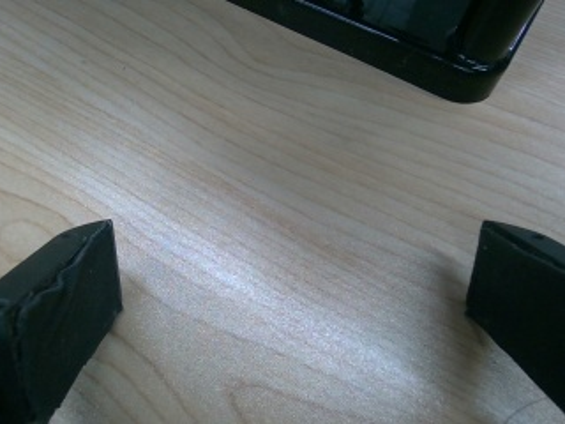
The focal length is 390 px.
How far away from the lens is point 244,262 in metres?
0.100

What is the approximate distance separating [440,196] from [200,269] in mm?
71

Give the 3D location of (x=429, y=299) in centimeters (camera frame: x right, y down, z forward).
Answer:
(3.7, 2.2, 9.8)

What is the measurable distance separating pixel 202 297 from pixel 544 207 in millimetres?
99

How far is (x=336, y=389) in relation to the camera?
87 mm

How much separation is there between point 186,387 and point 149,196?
52mm

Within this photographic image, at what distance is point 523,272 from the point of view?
7.2cm

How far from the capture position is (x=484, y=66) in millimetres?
121

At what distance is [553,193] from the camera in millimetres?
115

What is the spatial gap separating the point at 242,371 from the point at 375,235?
0.161 ft

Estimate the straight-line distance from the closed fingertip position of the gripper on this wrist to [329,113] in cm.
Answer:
4.2

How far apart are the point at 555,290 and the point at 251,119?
9.0cm

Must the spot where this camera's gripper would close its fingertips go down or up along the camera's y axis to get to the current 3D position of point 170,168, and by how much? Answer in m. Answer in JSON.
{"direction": "up", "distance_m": 0.019}

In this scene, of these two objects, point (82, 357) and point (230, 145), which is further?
point (230, 145)

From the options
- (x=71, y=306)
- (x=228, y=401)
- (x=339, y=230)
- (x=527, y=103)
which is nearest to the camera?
(x=71, y=306)

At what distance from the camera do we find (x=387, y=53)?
0.429 feet

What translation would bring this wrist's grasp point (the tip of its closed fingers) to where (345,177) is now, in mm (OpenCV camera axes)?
(16, -17, 2)

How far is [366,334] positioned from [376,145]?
5.7 cm

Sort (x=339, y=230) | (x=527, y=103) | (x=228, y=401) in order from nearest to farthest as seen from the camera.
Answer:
(x=228, y=401), (x=339, y=230), (x=527, y=103)

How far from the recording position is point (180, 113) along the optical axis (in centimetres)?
12.3

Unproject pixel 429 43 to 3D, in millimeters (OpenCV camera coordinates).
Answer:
(46, -53, 124)

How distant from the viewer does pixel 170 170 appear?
0.113 m

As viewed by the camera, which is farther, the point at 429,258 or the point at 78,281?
the point at 429,258

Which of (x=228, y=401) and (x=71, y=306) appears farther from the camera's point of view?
(x=228, y=401)

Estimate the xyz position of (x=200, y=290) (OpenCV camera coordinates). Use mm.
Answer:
(-21, 20, 96)

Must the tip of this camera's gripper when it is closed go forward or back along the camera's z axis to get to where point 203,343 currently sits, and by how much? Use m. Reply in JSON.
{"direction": "back", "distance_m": 0.022}

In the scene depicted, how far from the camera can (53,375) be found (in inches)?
2.33
